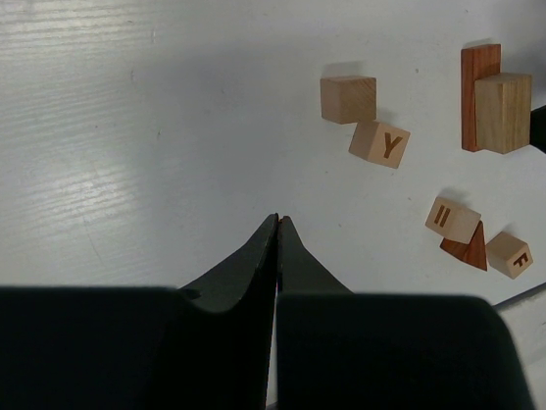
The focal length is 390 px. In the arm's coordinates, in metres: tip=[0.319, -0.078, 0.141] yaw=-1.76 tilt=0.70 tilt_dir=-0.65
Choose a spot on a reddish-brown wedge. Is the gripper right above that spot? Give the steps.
Reddish-brown wedge: pixel (466, 248)
Going straight down, the gripper lands at: (218, 153)
Gap right in the picture ≈ 0.221 m
Gap up in the picture ≈ -0.099 m
Picture right, in the arm's axes = (cos(yaw), sin(yaw)) = (cos(-1.76), sin(-1.76)) = (-0.188, -0.982)
Picture up, in the arm's axes = (-sin(yaw), cos(yaw)) = (0.982, -0.188)
Move = gap right × picture right + gap up × picture up = 0.221 × (-0.188, -0.982) + (-0.099) × (0.982, -0.188) = (-0.139, -0.198) m
Target = tip + move = (0.319, -0.078) + (-0.139, -0.198) = (0.180, -0.276) m
Distance to move = √((-0.139)² + (-0.198)²) = 0.242 m
Lined up (within 0.02 m)? 0.242 ≥ 0.02, so no
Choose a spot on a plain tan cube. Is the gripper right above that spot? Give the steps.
Plain tan cube: pixel (348, 99)
Going straight down, the gripper lands at: (218, 153)
Gap right in the picture ≈ 0.086 m
Gap up in the picture ≈ 0.038 m
Picture right, in the arm's axes = (cos(yaw), sin(yaw)) = (cos(-1.76), sin(-1.76)) = (-0.188, -0.982)
Picture up, in the arm's axes = (-sin(yaw), cos(yaw)) = (0.982, -0.188)
Move = gap right × picture right + gap up × picture up = 0.086 × (-0.188, -0.982) + 0.038 × (0.982, -0.188) = (0.021, -0.092) m
Target = tip + move = (0.319, -0.078) + (0.021, -0.092) = (0.340, -0.170) m
Distance to move = √(0.021² + (-0.092)²) = 0.094 m
Lined up (within 0.02 m)? 0.094 ≥ 0.02, so no
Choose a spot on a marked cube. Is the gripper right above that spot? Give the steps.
Marked cube: pixel (453, 221)
Going straight down, the gripper lands at: (218, 153)
Gap right in the picture ≈ 0.201 m
Gap up in the picture ≈ -0.070 m
Picture right, in the arm's axes = (cos(yaw), sin(yaw)) = (cos(-1.76), sin(-1.76)) = (-0.188, -0.982)
Picture up, in the arm's axes = (-sin(yaw), cos(yaw)) = (0.982, -0.188)
Move = gap right × picture right + gap up × picture up = 0.201 × (-0.188, -0.982) + (-0.070) × (0.982, -0.188) = (-0.107, -0.184) m
Target = tip + move = (0.319, -0.078) + (-0.107, -0.184) = (0.212, -0.262) m
Distance to move = √((-0.107)² + (-0.184)²) = 0.213 m
Lined up (within 0.02 m)? 0.213 ≥ 0.02, so no
